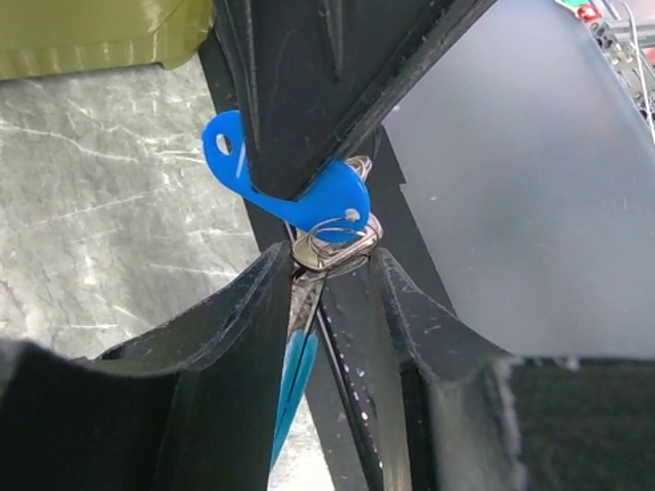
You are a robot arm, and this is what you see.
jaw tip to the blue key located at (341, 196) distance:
2.4 cm.
